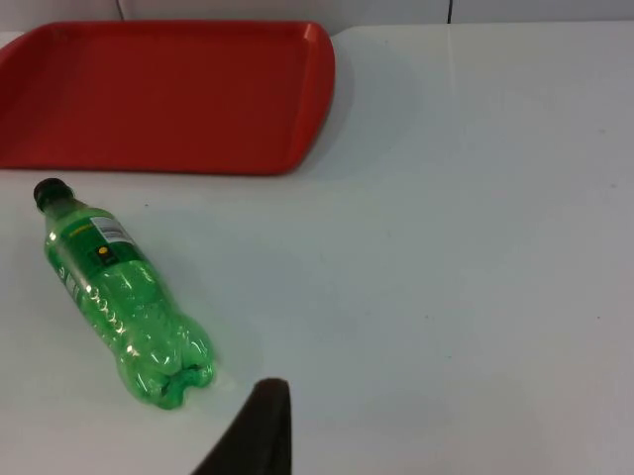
<question>Quick check: how far is point 476,407 from the red tray at pixel 169,94?</question>
<answer>46.0 centimetres.</answer>
<question>Which is the more faraway one, the red tray at pixel 169,94 or point 115,453?</question>
<answer>The red tray at pixel 169,94.</answer>
<question>Compare point 29,49 with point 171,207: which one is closer to the camera?</question>
<answer>Point 171,207.</answer>
<question>Distance of point 122,366 from the lens?</question>
<answer>41.1 centimetres.</answer>
<question>Please determine how far apart point 122,366 and point 29,49 are.</question>
<answer>46.6 centimetres.</answer>
<question>Estimate depth: point 325,109.</question>
<answer>60.5 centimetres.</answer>
<question>Judging by depth only, is point 476,407 nearer to the viewer than point 398,202?</question>
<answer>Yes.</answer>
<question>Can you estimate how far point 115,453 is from point 171,207?</question>
<answer>23.0 centimetres.</answer>
